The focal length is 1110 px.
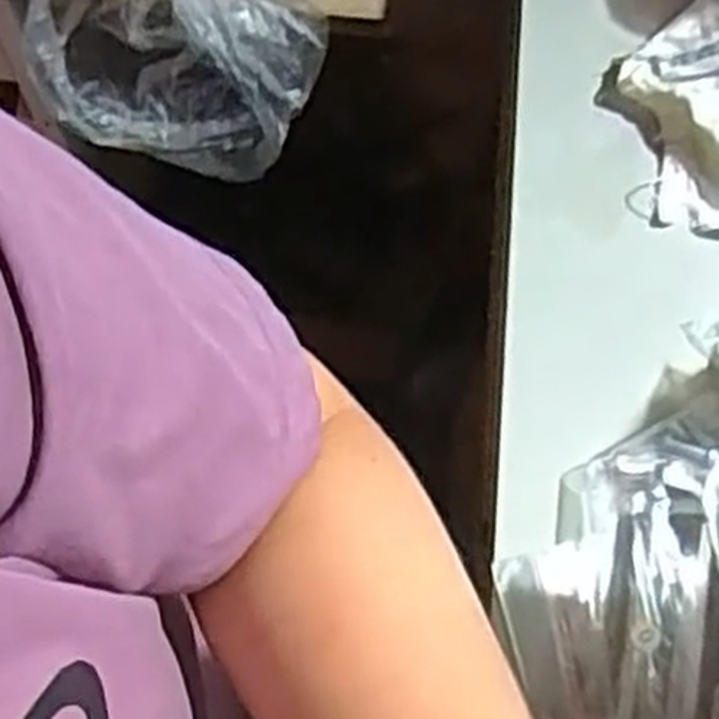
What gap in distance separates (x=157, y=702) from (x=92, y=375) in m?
0.10

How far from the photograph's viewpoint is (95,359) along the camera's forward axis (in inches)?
9.94

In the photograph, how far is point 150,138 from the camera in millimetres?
603

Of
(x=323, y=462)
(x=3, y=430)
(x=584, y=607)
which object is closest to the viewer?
(x=3, y=430)

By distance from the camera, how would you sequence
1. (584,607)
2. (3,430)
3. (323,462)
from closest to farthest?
1. (3,430)
2. (323,462)
3. (584,607)

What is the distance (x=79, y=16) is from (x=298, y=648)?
0.40m

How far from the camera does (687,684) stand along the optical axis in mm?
374

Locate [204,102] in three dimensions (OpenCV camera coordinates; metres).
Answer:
(-0.084, -0.138, 0.596)

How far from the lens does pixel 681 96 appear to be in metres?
0.45

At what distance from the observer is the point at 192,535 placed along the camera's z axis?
0.30m

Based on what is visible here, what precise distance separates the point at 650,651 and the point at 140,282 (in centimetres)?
21.3

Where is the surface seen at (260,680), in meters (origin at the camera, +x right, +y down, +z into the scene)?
(-0.028, 0.092, 0.310)

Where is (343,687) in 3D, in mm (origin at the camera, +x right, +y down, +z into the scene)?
(-4, 88, 291)

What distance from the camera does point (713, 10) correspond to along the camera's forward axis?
0.47m

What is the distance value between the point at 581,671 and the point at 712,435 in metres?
0.10

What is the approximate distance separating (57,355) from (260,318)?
0.10 meters

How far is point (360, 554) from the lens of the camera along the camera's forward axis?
31.1 cm

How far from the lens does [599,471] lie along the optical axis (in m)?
0.41

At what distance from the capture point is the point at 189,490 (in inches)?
11.12

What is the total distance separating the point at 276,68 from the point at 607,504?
0.29 m

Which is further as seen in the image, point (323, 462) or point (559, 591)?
point (559, 591)

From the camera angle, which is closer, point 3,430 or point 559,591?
point 3,430
